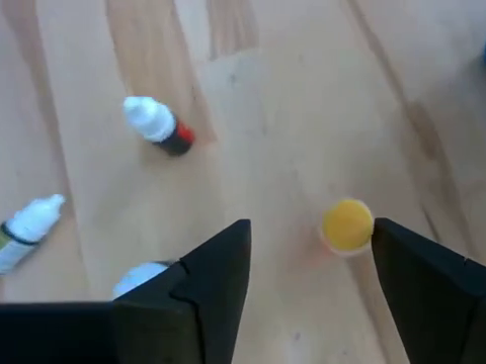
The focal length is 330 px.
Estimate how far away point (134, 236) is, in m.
0.175
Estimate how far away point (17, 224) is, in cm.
16.5
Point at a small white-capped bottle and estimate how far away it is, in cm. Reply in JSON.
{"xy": [151, 117], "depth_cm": 14.4}
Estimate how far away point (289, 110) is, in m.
0.180
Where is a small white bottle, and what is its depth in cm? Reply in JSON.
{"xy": [11, 242], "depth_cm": 16.3}
